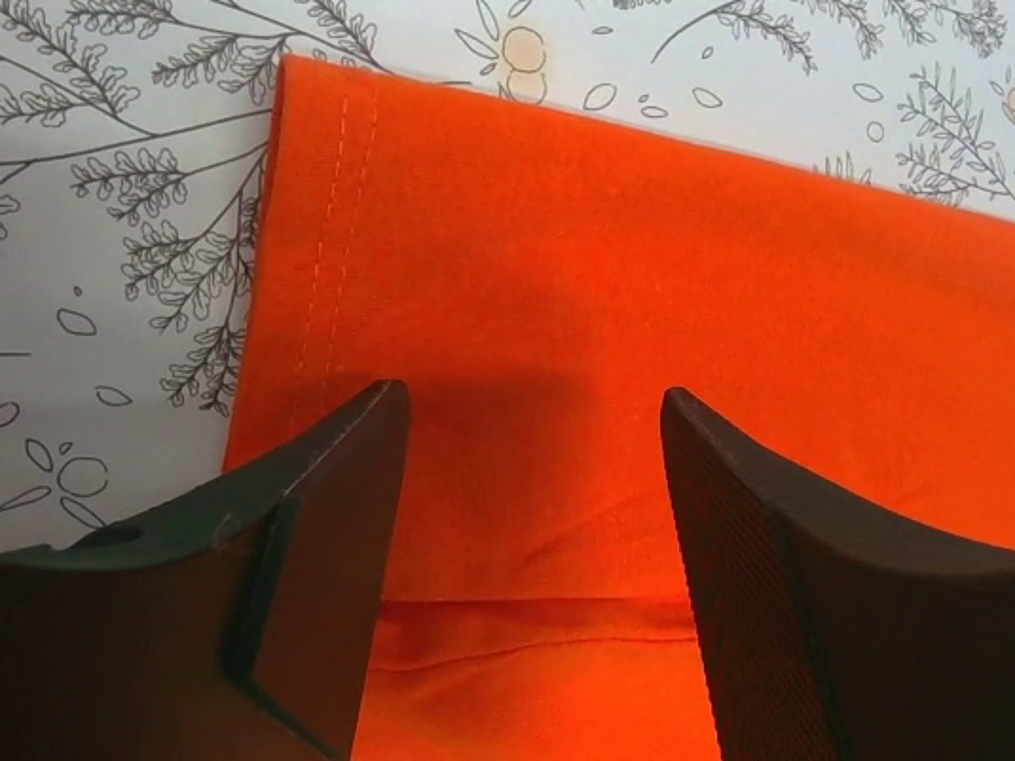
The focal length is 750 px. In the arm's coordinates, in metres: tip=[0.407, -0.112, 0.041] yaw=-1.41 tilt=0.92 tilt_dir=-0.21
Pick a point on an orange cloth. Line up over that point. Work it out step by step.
Orange cloth: pixel (543, 266)
Where the gripper would land: (494, 389)
Gap right in the image ≈ 0.010 m
Gap up in the image ≈ 0.027 m
Image right, in the arm's axes = (cos(yaw), sin(yaw)) = (cos(-1.41), sin(-1.41)) = (0.160, -0.987)
Image up, in the arm's axes = (-sin(yaw), cos(yaw)) = (0.987, 0.160)
Move = gap right × image right + gap up × image up = 0.010 × (0.160, -0.987) + 0.027 × (0.987, 0.160) = (0.028, -0.006) m
Goal = tip + move = (0.407, -0.112) + (0.028, -0.006) = (0.435, -0.118) m
Distance to move = √(0.028² + (-0.006)²) = 0.029 m
Already lined up (within 0.02 m)? 0.029 ≥ 0.02, so no
